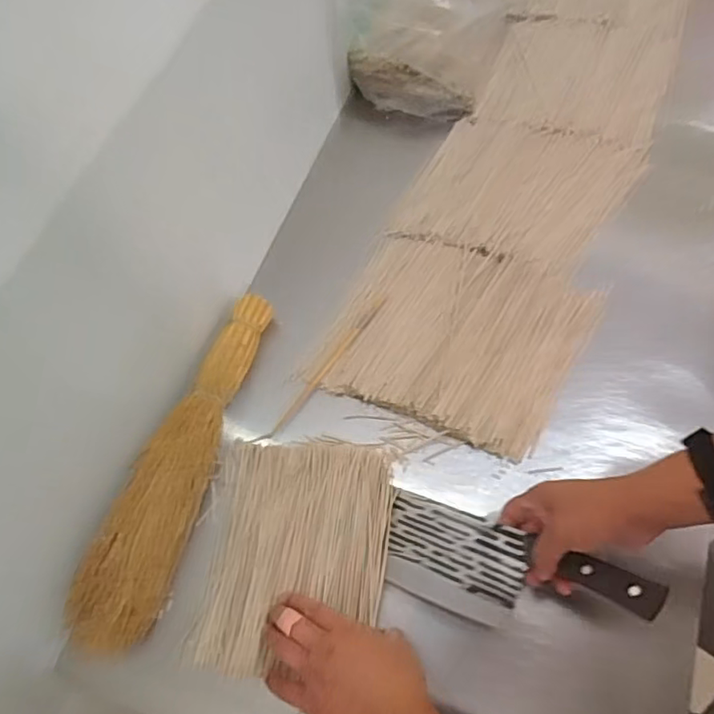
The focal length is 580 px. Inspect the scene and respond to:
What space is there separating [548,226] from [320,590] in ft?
1.774

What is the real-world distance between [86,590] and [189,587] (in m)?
0.107

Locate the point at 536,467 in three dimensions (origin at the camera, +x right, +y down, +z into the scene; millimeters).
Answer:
(201, 124, 650)

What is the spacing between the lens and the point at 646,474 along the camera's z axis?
0.480 metres

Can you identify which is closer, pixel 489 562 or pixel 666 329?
pixel 489 562

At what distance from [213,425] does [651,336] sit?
0.539 m

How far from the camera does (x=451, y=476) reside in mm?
661

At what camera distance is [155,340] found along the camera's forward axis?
690 millimetres

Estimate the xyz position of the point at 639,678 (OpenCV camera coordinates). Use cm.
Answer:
(41.0, 46.7, 84.4)

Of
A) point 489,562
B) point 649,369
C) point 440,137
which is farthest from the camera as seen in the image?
point 440,137

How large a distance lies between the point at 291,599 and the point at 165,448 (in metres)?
0.209

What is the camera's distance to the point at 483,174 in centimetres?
83.9

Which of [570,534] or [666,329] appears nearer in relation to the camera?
[570,534]

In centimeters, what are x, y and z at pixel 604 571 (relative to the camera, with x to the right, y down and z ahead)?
(21.9, 19.0, 51.4)

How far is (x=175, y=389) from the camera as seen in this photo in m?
0.691

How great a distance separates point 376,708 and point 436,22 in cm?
78.9

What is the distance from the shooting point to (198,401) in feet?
2.175

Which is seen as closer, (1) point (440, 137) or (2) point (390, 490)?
(2) point (390, 490)

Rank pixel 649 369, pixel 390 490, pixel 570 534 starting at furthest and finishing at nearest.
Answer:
pixel 649 369
pixel 390 490
pixel 570 534

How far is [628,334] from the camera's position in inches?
28.08

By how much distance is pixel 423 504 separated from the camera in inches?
24.16

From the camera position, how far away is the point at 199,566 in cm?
63.4

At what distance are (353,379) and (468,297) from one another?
182 millimetres
